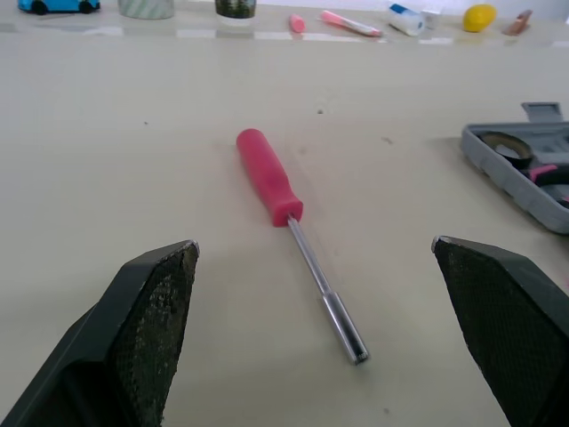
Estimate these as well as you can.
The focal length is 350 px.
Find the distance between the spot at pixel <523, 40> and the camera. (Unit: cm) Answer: 68.8 cm.
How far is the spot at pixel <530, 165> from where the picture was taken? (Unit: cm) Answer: 25.4 cm.
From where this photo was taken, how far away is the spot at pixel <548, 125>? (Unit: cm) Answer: 30.5 cm.
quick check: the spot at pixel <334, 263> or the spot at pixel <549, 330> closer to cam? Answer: The spot at pixel <549, 330>.
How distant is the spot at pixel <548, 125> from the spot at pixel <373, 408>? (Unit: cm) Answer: 30.4 cm.
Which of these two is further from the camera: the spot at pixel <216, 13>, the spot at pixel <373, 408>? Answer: The spot at pixel <216, 13>.
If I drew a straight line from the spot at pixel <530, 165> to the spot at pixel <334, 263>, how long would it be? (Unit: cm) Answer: 18.0 cm.
